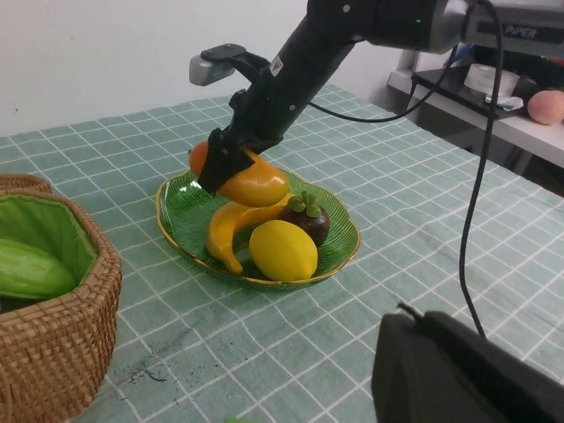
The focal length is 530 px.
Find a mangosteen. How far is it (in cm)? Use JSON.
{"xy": [302, 213], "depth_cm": 62.6}
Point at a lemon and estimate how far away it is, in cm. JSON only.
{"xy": [281, 245], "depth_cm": 56.6}
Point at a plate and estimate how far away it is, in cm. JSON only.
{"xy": [187, 204], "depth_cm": 68.8}
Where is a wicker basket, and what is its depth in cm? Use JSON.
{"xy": [12, 368], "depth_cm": 35.8}
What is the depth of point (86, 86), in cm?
83.6
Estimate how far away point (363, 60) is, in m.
1.249
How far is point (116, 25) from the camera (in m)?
0.808
